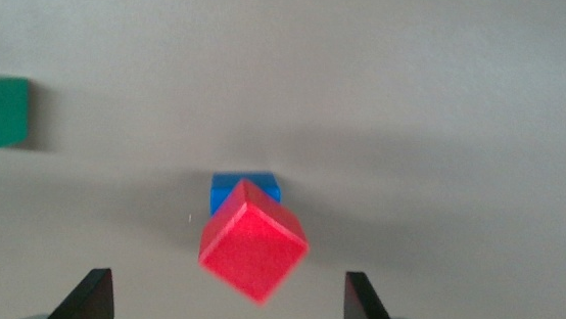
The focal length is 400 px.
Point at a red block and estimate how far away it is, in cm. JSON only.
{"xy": [252, 243], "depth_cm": 23.6}
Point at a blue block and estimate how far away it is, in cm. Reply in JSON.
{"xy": [223, 182], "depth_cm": 29.7}
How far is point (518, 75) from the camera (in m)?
0.326
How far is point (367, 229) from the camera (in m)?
0.341
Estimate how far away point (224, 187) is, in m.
0.281
